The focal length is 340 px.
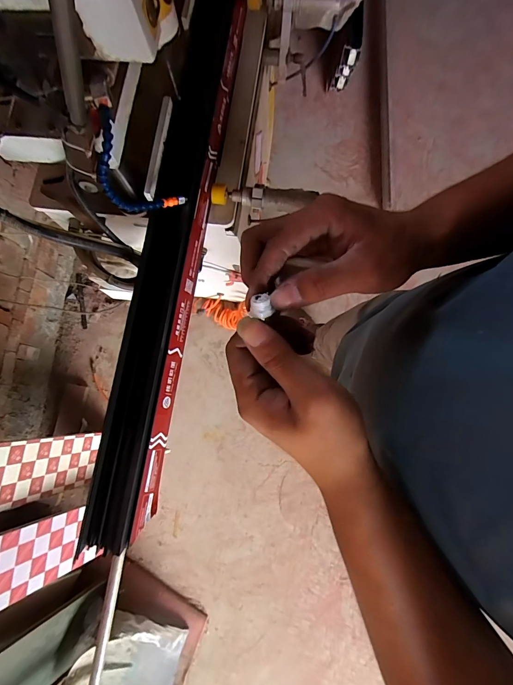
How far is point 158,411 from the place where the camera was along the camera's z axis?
61.4 cm

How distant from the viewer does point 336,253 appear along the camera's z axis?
0.232 metres

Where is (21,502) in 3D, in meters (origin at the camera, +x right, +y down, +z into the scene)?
(-0.693, 0.469, 0.976)

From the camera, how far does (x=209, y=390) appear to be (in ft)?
4.731

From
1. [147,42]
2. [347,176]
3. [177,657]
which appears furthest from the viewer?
[347,176]

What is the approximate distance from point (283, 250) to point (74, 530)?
49.02 inches

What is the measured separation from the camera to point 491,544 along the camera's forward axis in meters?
0.188

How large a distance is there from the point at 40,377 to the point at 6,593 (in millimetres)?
791

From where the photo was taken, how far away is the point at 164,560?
4.426 feet

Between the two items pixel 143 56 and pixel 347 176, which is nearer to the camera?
pixel 143 56

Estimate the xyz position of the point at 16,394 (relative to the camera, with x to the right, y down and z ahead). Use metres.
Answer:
(-0.940, 0.200, 1.285)

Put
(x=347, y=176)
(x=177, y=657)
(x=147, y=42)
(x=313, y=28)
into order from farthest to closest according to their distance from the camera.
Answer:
(x=347, y=176) > (x=177, y=657) > (x=313, y=28) > (x=147, y=42)

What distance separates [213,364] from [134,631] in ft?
3.252

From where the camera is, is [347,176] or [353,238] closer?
[353,238]

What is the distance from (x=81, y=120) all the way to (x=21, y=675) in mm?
1519

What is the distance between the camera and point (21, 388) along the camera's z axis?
130.5cm

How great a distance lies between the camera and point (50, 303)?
4.750 feet

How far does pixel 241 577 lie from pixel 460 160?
2164 millimetres

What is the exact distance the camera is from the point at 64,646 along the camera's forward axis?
1.173 m

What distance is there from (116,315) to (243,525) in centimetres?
106.0

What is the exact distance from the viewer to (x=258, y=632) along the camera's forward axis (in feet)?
4.250

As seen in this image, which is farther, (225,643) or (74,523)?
(225,643)

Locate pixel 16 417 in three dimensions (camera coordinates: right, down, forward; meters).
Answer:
(-0.947, 0.294, 1.294)
